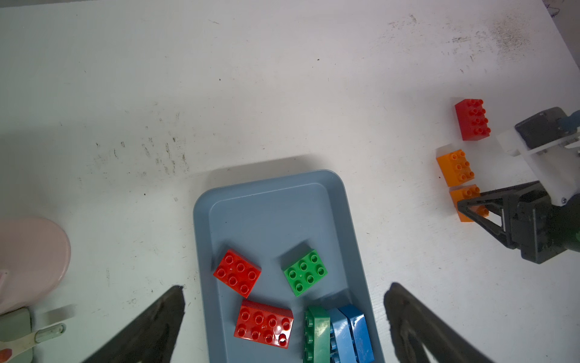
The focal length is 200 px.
1. If the flat green brick at pixel (305,272) were mistakenly moved to exactly where the free orange brick at pixel (455,166) is, would it shift to the right or left?
Right.
2. Knock the free orange brick at pixel (455,166) into the flat green brick at pixel (305,272): which way does the flat green brick at pixel (305,272) go on camera, right or left?
Left.
3. If you crop this photo from the top edge downward, is the red brick at pixel (472,119) the last of the two to be cut away, compared with the flat green brick at pixel (305,272)?
No.
